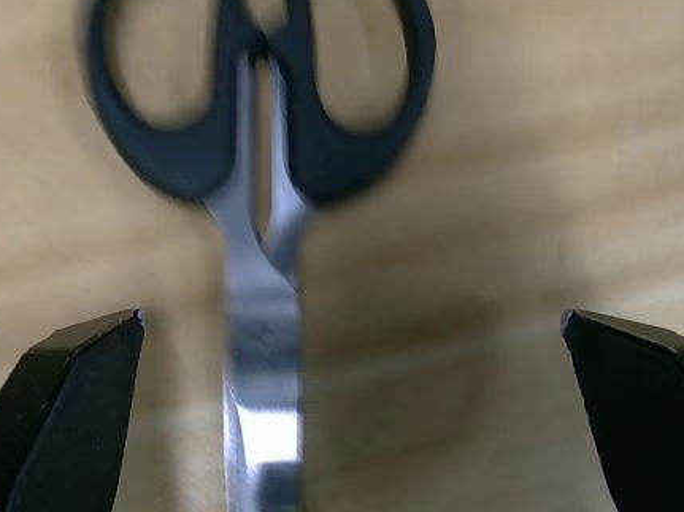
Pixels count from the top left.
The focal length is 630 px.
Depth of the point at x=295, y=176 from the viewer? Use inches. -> 4.5 in.
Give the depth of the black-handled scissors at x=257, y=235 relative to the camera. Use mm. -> Roughly 112 mm from the viewpoint.
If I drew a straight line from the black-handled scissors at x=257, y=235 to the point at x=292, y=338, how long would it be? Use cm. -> It's about 1.9 cm.
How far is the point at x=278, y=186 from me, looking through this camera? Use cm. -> Depth: 11.4 cm.
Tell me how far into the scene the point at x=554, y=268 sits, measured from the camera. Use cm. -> Roughly 12.4 cm.
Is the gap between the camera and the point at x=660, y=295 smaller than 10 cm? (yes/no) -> no
